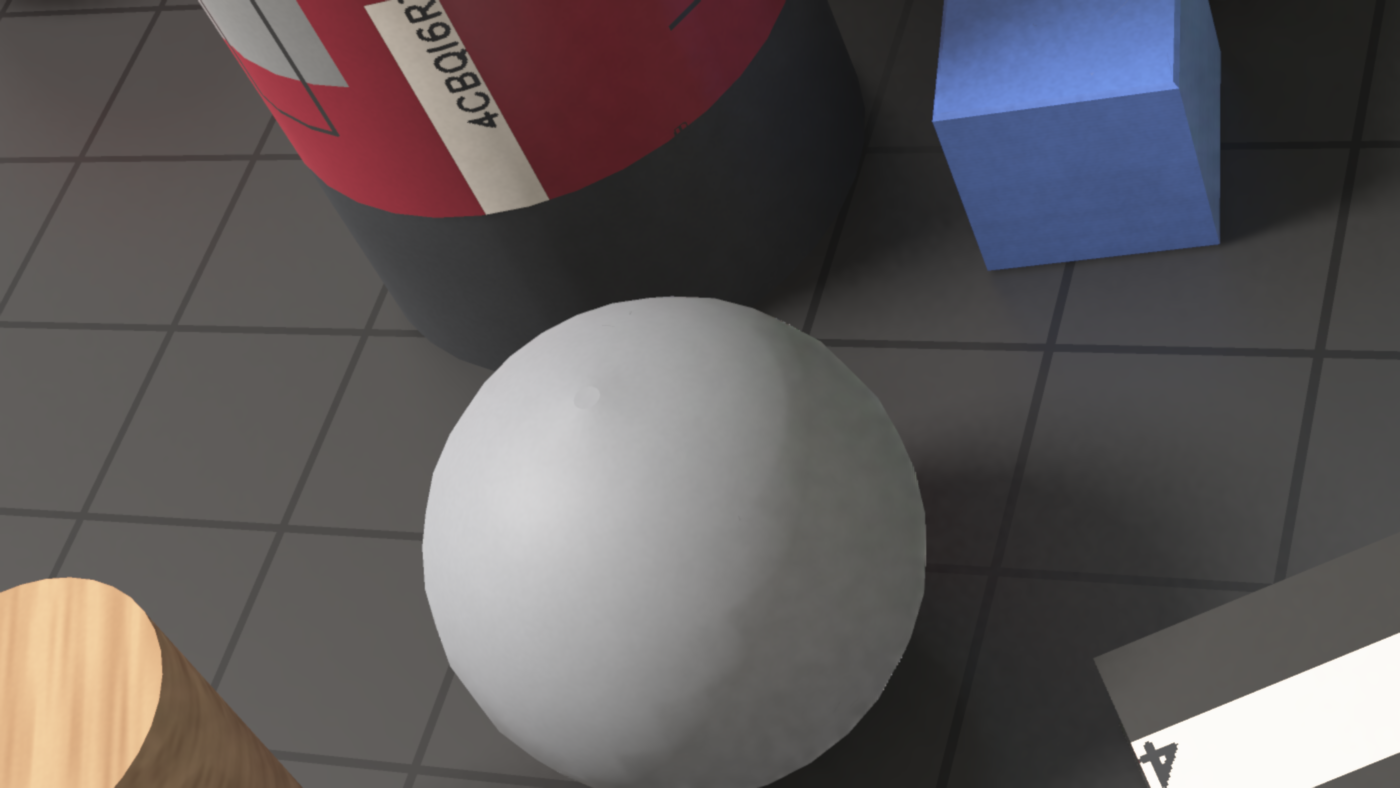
* **less depth (the block near column 1081, row 126 vs the ball near column 674, row 547):** The ball.
* **sensor-to-spot at pixel column 146, row 443 distance:** 17.0 inches.
* **distance camera to the spot at pixel column 573, row 415:** 12.3 inches.
* **the spot at pixel column 309, row 640 distance to camera:** 15.5 inches.
* **depth at the spot at pixel column 769, row 301:** 15.9 inches.
* **depth at the spot at pixel column 694, row 234:** 15.3 inches.
